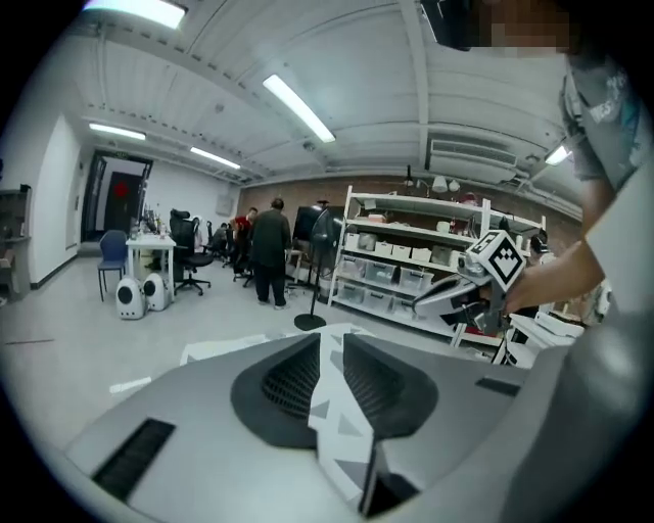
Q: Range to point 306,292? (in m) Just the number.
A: 2.94
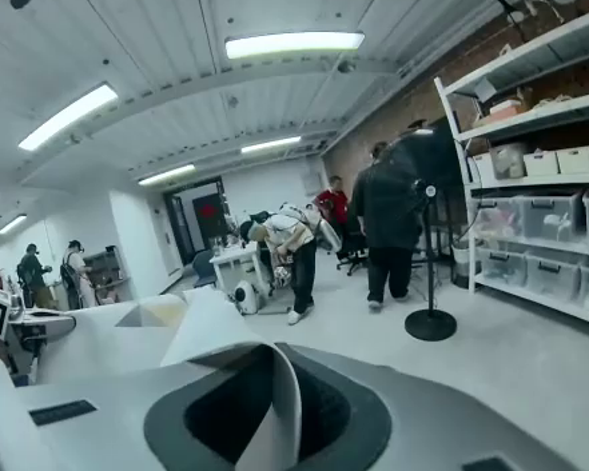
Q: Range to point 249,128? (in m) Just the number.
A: 3.04
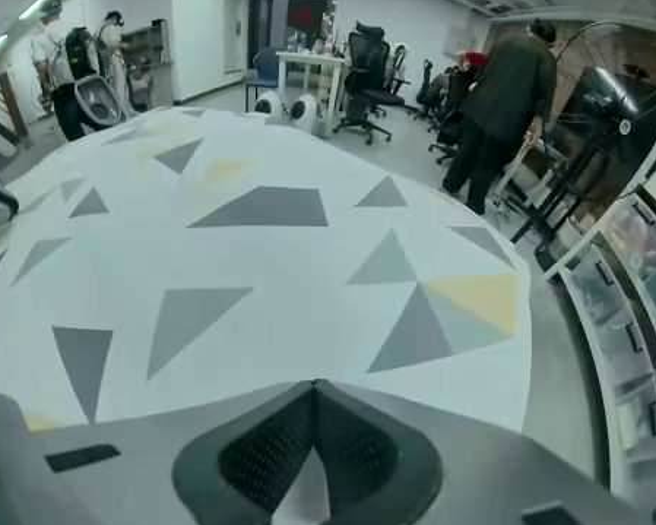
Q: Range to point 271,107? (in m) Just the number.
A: 1.63
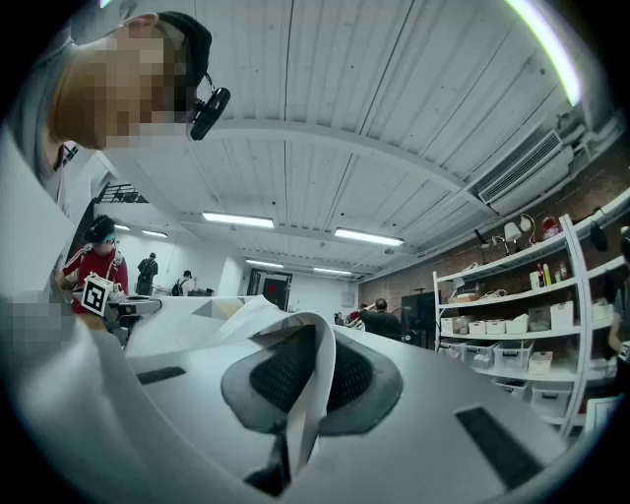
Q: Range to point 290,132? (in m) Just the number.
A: 1.06
